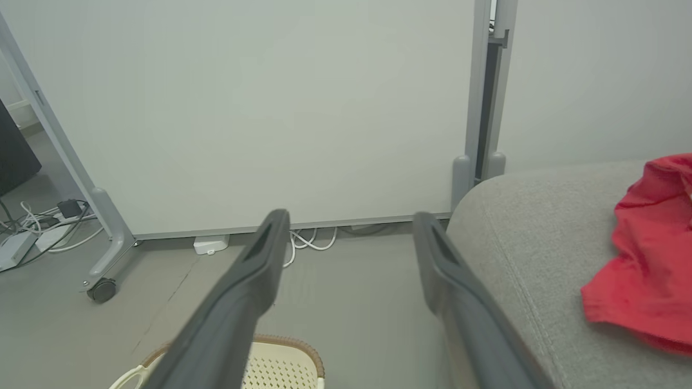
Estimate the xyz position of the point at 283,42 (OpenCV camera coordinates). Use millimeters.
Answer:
(-124, -303, 631)

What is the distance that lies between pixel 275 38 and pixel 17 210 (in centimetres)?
153.7

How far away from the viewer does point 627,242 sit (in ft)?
0.841

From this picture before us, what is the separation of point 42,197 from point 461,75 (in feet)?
6.480

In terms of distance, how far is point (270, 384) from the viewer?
51.9cm

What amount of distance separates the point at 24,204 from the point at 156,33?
1414 mm

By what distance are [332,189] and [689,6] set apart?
800mm

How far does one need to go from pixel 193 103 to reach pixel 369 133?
0.396 meters

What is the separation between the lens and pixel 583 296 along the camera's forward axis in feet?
0.762

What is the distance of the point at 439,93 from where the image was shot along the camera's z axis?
2.178 ft

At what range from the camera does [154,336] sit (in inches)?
27.32

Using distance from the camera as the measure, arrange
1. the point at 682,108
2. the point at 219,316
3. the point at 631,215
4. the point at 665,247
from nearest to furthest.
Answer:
the point at 219,316 < the point at 665,247 < the point at 631,215 < the point at 682,108

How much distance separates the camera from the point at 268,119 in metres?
0.716

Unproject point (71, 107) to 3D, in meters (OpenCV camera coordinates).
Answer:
(-0.640, -0.203, 0.726)

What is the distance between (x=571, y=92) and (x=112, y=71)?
0.977 metres

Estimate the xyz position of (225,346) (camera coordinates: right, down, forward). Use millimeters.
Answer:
(-25, 32, 65)

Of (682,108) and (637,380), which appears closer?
(637,380)

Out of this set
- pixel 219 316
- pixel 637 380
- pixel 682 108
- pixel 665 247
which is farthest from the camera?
pixel 682 108

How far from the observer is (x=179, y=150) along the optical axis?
768 millimetres

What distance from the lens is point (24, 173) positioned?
1.722 metres

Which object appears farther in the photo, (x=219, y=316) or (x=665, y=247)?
(x=665, y=247)

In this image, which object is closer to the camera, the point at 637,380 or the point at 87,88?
the point at 637,380

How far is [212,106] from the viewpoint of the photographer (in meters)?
0.707
